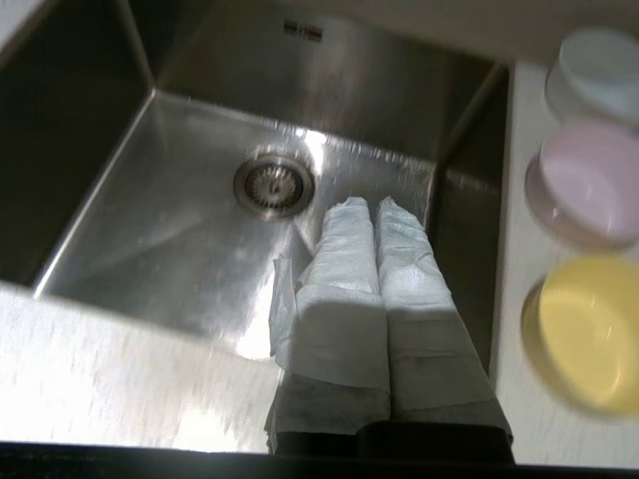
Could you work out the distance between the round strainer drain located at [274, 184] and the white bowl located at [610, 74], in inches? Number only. 17
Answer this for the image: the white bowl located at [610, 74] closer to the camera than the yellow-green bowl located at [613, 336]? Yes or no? No.
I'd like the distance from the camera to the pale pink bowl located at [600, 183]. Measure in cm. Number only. 39
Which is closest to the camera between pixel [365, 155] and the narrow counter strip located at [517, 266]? narrow counter strip located at [517, 266]
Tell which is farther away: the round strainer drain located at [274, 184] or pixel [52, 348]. round strainer drain located at [274, 184]
